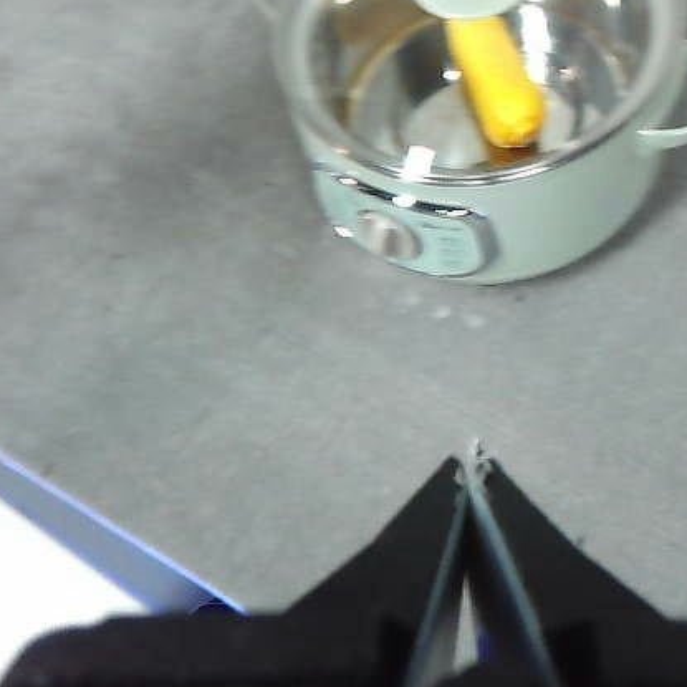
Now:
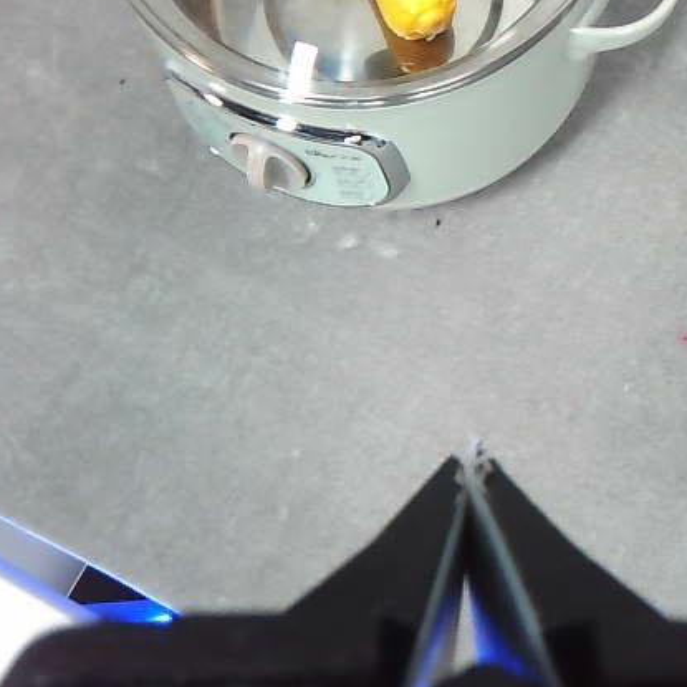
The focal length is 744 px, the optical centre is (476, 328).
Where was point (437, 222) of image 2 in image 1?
[519, 298]
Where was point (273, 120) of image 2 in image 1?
[395, 197]
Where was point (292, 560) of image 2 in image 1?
hidden
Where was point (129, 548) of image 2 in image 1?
[237, 567]
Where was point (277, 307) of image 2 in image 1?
[378, 364]
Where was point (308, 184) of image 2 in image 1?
[417, 253]
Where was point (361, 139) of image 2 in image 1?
[464, 214]
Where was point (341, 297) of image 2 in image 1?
[434, 358]
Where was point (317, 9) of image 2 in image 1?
[430, 126]
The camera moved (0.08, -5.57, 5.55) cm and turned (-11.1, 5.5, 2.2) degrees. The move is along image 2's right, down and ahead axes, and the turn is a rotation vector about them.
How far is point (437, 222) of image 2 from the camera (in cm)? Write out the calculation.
Same point in image 1: (519, 298)
Lens distortion: small
Without the rotation = (519, 298) rotated by (11.1, -5.5, -2.2) degrees = (443, 150)
Shift in y = 150 - 222 = -72 px
Pixels from centre = 150 - 328 = -178 px
Depth = (focal length * move down - pixels from centre * move ahead) / shift = (744 * (-5.57) - (-178) * 5.55) / (-72) = (-4144.08 - (-987.9)) / (-72) = -3156.18 / (-72) = 43.8 cm
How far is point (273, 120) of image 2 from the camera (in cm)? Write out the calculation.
Same point in image 1: (395, 197)
Lens distortion: small
Without the rotation = (395, 197) rotated by (11.1, -5.5, -2.2) degrees = (307, 43)
Shift in y = 43 - 120 = -77 px
Pixels from centre = 43 - 328 = -285 px
Depth = (focal length * move down - pixels from centre * move ahead) / shift = (744 * (-5.57) - (-285) * 5.55) / (-77) = (-4144.08 - (-1581.75)) / (-77) = -2562.33 / (-77) = 33.3 cm
